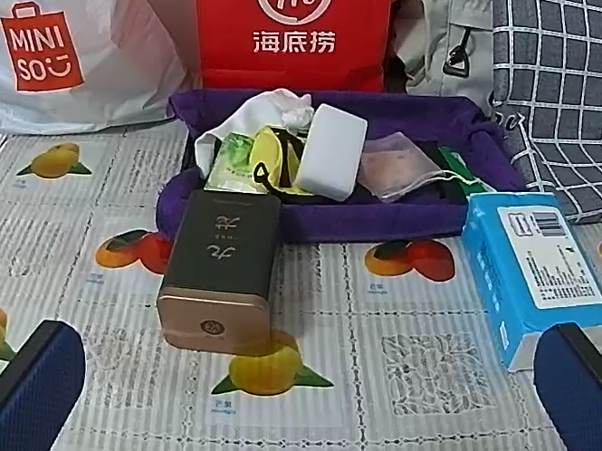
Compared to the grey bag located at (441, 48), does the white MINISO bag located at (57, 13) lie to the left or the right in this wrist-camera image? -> left
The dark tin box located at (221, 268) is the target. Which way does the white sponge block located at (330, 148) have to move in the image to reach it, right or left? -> left
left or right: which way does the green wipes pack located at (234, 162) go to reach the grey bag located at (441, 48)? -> right
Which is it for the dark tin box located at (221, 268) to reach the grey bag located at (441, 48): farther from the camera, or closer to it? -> farther
